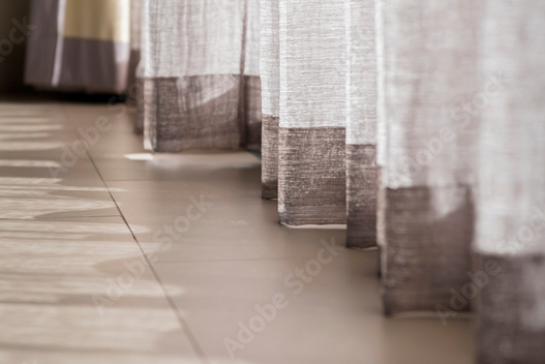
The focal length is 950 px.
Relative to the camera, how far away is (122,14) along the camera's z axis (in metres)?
2.81

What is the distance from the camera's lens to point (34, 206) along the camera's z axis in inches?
55.9

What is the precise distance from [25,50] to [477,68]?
8.86 feet

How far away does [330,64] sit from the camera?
4.08 ft

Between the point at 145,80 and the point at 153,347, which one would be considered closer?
the point at 153,347

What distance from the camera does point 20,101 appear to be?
302 cm

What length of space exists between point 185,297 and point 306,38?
16.6 inches

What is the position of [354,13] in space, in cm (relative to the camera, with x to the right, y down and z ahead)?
(9, -19, 106)

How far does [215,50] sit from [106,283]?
2.84 ft

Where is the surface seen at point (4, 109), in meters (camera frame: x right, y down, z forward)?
(-0.80, -0.22, 2.81)

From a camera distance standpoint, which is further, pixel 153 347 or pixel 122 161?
pixel 122 161

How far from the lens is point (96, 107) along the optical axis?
288 centimetres

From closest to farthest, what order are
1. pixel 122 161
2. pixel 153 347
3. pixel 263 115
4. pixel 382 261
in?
pixel 153 347 < pixel 382 261 < pixel 263 115 < pixel 122 161

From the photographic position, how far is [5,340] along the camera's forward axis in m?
0.84

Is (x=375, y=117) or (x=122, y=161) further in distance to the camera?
(x=122, y=161)

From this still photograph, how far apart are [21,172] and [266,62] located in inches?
23.1

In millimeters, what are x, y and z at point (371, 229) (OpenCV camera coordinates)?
(116, 55, 1140)

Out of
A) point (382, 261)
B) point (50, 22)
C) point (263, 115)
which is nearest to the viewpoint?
point (382, 261)

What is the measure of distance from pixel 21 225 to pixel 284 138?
38cm

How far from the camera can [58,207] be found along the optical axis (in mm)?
1414

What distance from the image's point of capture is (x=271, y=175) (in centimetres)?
145

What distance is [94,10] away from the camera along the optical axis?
9.38 feet

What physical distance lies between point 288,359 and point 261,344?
40 millimetres
